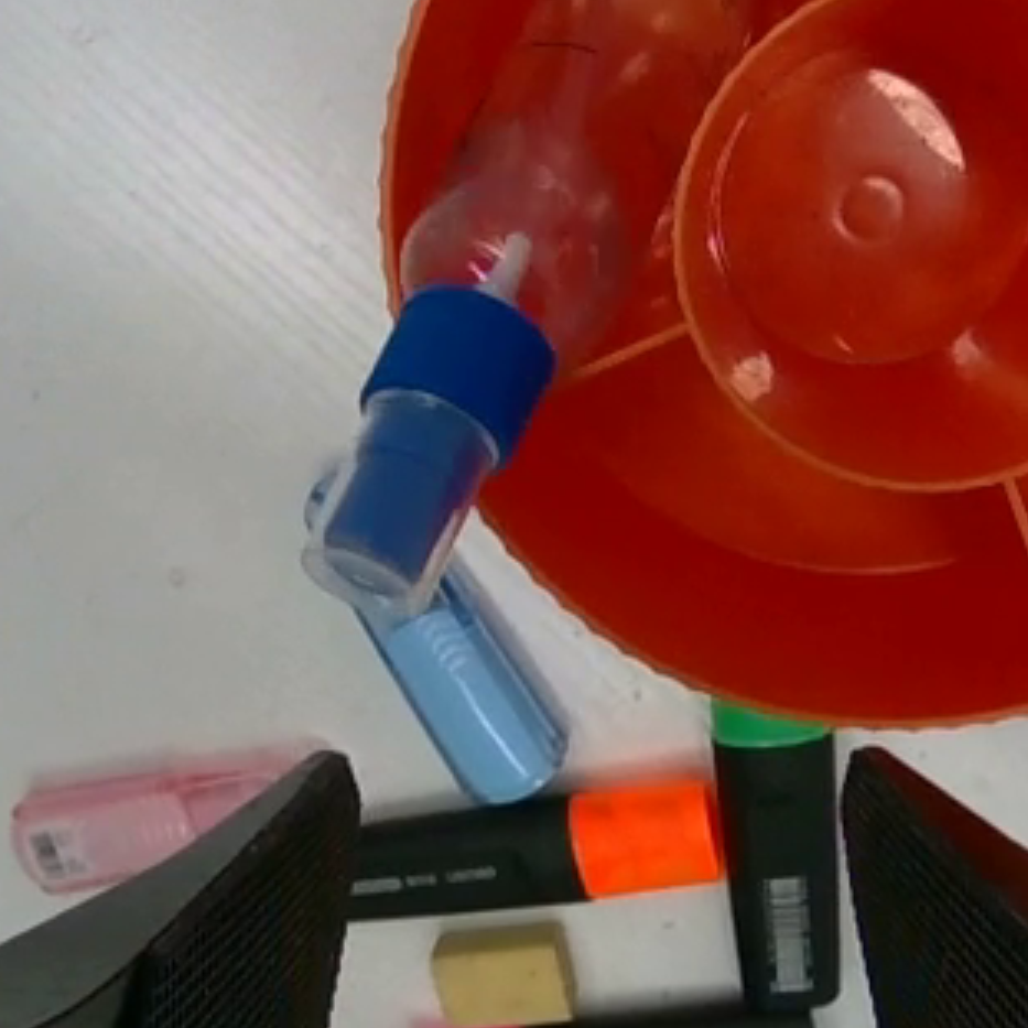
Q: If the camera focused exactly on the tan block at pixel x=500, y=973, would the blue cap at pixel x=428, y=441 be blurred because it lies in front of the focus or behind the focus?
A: in front of the focus
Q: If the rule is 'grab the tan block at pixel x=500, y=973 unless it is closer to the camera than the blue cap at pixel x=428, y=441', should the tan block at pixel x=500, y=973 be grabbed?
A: yes
